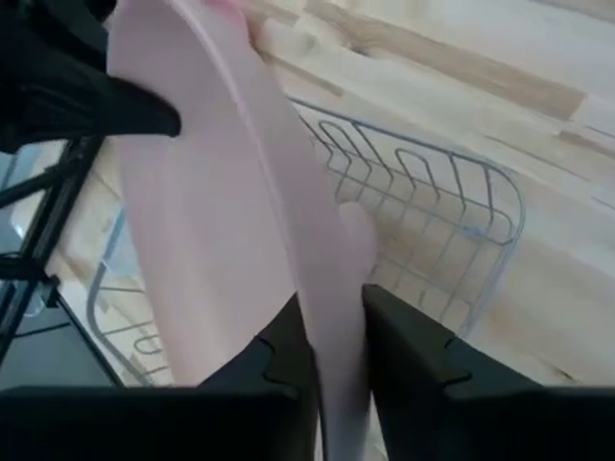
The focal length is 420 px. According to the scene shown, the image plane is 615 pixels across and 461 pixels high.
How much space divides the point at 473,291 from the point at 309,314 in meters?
0.368

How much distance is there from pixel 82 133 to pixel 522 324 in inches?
14.82

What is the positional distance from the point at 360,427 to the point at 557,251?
1.168 feet

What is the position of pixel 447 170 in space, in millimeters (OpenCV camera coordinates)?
(145, -61, 430)

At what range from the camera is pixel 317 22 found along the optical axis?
53.9cm

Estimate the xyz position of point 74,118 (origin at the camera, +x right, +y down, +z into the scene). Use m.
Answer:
(-0.106, -0.051, 0.188)

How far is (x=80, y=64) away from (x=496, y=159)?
365 mm

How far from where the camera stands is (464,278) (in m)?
0.407

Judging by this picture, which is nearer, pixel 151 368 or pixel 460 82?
pixel 460 82

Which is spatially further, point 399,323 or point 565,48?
point 565,48

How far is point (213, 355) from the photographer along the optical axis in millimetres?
197

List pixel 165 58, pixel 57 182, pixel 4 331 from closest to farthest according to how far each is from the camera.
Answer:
1. pixel 165 58
2. pixel 57 182
3. pixel 4 331

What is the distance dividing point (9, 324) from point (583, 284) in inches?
38.28

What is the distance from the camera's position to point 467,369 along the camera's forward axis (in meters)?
0.063

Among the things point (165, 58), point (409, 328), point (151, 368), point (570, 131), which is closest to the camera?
point (409, 328)

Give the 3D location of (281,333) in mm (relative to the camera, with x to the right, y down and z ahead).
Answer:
(-5, 19, 75)

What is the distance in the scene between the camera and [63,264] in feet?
2.518

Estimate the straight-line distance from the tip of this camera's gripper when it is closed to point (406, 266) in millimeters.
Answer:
343

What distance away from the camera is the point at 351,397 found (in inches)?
3.22

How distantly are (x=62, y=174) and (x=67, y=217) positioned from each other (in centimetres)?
9.2

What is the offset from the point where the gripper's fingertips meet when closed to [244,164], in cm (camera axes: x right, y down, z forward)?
(-3.5, -4.6, 5.7)

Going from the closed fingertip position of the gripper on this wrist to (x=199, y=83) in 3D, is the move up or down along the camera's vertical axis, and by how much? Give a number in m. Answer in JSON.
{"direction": "up", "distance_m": 0.080}

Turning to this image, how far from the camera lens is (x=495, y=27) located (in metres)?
0.423

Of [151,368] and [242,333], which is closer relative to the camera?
[242,333]

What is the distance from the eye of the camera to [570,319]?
35.8cm

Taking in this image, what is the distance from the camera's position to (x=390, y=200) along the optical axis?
1.502ft

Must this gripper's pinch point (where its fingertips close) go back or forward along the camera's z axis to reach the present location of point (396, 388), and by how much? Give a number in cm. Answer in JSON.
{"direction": "back", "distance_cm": 3.2}
